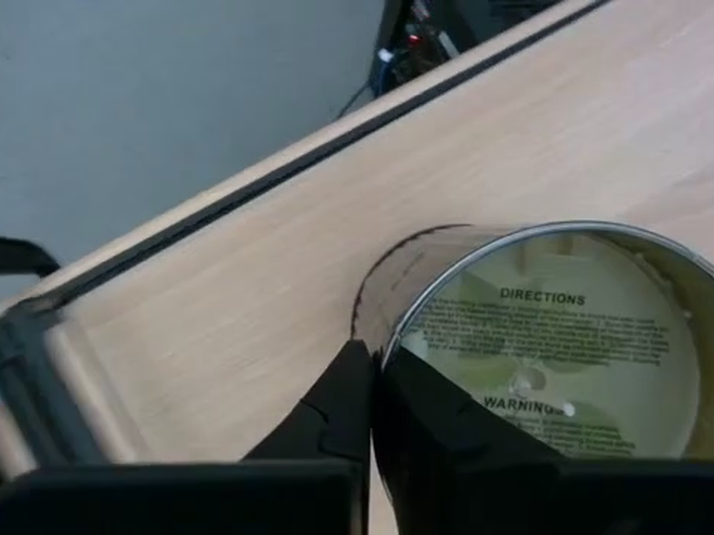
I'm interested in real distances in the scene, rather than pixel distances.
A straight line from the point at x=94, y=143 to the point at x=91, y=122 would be 50 mm long.
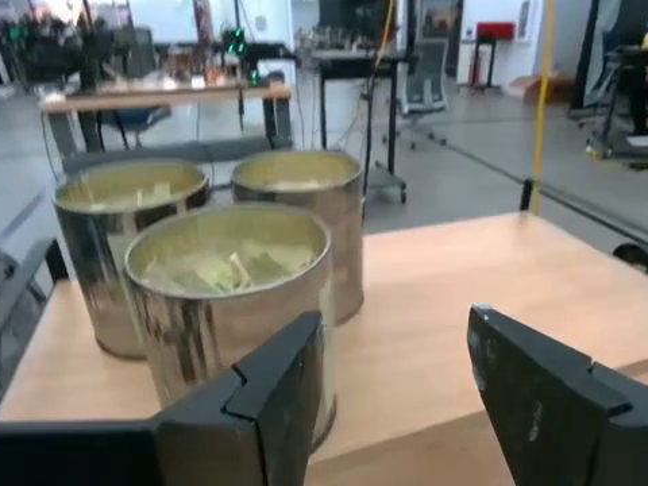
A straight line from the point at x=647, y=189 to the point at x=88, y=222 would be 3877 mm long.
